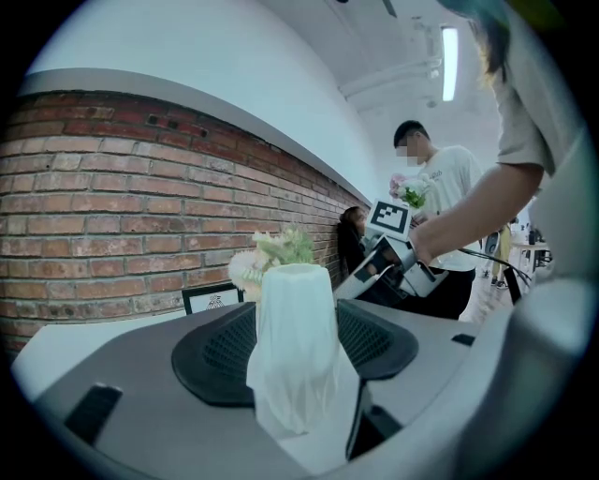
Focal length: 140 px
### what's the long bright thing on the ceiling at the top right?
a ceiling light

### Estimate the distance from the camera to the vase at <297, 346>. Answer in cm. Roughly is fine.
Maybe 8 cm.

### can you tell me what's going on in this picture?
a fisheye view of a room with a brick wall, a pale vase of flowers in front, and people on the right, one reaching in with a handheld device that has a black and white marker on it.

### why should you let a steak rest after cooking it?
resting helps the meat hold on to its juices when you cut it.

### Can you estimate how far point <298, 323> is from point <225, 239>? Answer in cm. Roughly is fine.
approx 49 cm

